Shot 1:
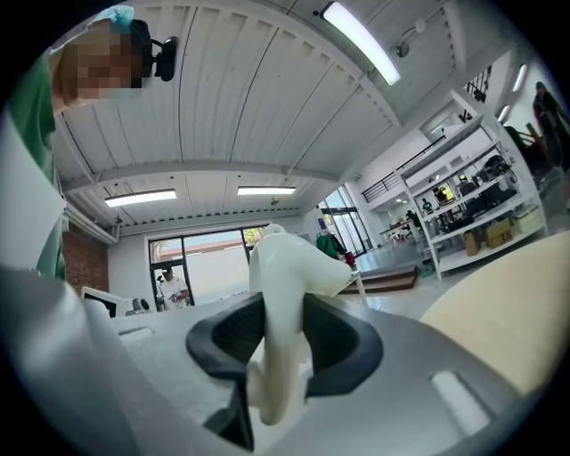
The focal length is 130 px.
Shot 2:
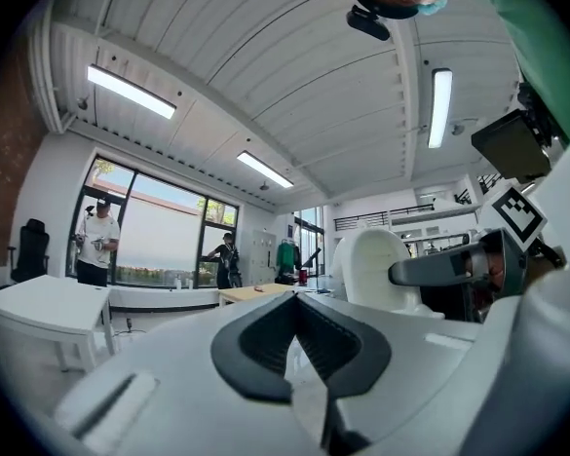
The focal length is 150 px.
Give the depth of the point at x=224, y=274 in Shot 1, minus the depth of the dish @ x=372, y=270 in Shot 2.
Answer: 3.15 m.
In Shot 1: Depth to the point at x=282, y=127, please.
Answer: 1.61 m.
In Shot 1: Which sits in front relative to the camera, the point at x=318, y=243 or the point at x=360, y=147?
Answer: The point at x=360, y=147.
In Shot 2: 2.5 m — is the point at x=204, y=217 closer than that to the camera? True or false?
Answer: False.
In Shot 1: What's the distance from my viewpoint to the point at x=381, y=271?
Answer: 2.94 m.
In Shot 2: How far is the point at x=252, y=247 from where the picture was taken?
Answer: 3.42 m.
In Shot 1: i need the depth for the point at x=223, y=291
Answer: 3.13 m.
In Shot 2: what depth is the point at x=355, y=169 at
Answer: 2.64 m.
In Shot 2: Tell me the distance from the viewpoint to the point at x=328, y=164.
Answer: 2.56 m.
